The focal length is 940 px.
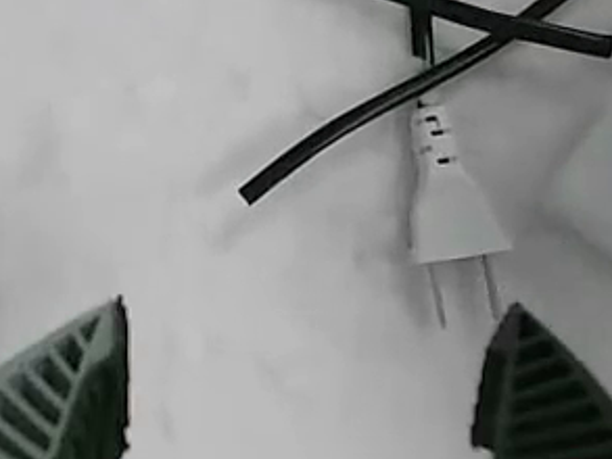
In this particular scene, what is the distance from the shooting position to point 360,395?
0.779 ft

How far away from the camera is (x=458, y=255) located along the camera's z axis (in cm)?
22.9

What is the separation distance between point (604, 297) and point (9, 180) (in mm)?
150

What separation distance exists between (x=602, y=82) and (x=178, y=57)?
4.15 inches

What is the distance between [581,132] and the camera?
0.793 ft

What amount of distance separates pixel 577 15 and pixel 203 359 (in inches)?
4.98

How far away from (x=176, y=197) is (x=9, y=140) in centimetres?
4.7

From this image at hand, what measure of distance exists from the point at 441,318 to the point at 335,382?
1.20 inches

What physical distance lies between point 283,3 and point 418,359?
0.315 ft

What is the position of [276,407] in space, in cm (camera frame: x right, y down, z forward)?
(-0.7, 4.4, 23.7)

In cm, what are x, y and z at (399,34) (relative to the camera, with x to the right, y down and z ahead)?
(2.4, -5.0, 24.2)

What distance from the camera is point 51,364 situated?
0.359 feet

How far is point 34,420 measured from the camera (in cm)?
10.1

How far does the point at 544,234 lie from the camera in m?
0.240

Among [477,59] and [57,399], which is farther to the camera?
[477,59]

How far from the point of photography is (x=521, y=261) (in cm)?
24.0

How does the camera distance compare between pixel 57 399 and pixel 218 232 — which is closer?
pixel 57 399

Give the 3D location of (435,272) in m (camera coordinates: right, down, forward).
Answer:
(0.031, 0.010, 0.239)

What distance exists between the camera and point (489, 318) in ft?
0.784

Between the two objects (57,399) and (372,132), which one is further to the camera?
(372,132)

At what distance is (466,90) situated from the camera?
0.794 feet
